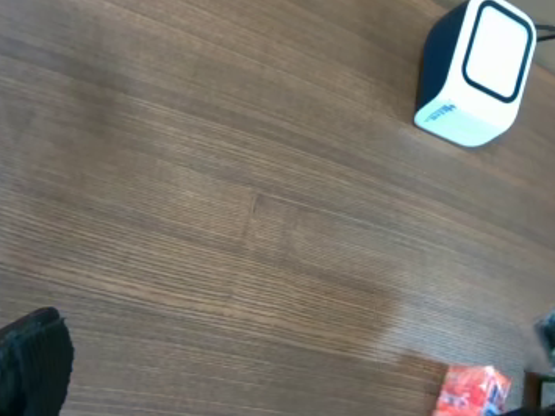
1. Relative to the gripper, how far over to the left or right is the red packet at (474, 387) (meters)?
Just about 0.123 m right.
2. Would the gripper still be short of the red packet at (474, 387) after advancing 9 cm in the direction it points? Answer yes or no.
Yes
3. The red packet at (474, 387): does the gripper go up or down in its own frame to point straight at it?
It's down in the gripper's frame.
